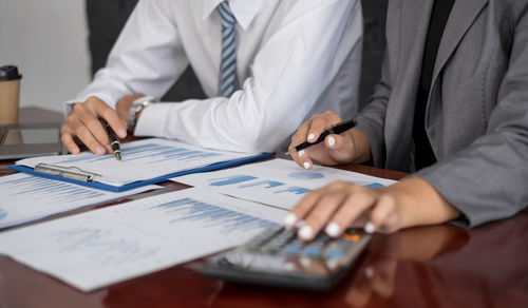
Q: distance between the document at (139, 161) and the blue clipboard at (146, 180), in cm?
12.4 cm
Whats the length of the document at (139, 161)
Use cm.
35.4 cm
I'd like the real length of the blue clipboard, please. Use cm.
37.1 cm
